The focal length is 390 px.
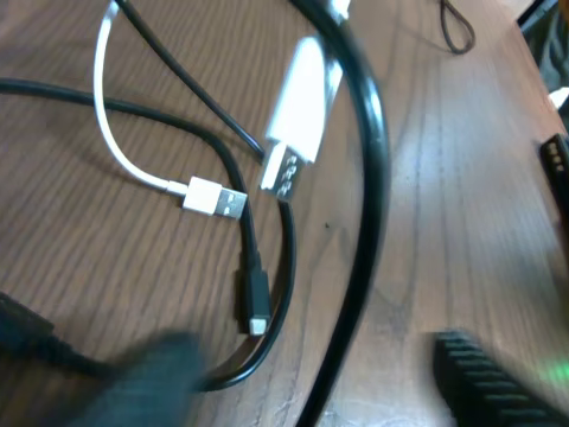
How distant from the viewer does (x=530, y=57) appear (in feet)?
1.605

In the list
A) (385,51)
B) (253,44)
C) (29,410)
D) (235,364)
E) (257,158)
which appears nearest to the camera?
(29,410)

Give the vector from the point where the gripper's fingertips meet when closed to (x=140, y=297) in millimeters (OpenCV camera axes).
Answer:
(-60, -3, 52)

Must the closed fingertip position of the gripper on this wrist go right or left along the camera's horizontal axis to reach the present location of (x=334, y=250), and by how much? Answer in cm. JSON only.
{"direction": "right", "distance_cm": 1.9}

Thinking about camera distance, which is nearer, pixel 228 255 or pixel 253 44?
pixel 228 255

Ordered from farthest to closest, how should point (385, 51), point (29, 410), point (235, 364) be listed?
point (385, 51) → point (235, 364) → point (29, 410)

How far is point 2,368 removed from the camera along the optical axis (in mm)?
122

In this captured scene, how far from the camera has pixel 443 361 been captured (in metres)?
0.088

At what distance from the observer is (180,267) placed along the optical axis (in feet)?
0.523

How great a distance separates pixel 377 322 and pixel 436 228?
3.30 inches

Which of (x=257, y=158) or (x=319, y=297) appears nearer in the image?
(x=319, y=297)

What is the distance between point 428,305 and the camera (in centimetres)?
19.6

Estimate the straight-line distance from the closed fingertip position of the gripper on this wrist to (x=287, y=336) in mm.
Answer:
67

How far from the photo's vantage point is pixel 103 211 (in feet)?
0.526

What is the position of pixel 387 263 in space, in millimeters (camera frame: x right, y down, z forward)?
(54, 27, 200)

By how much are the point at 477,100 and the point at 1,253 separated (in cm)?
37.3

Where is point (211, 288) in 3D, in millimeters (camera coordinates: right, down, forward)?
(-29, 31, 159)

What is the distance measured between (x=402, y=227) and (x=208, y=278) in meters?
0.117

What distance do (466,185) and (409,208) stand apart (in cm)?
6.7

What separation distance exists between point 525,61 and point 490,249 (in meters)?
0.372

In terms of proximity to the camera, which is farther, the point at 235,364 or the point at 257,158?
the point at 257,158

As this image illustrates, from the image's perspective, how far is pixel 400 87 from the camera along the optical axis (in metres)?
0.308

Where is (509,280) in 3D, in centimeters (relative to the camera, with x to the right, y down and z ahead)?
(14.1, 4.2, 23.0)

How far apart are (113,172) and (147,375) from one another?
11.8 centimetres

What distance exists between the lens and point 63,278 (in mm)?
142

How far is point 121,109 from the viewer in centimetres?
19.0

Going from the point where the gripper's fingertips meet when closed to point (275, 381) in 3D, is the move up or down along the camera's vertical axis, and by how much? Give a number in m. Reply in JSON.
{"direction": "down", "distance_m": 0.030}
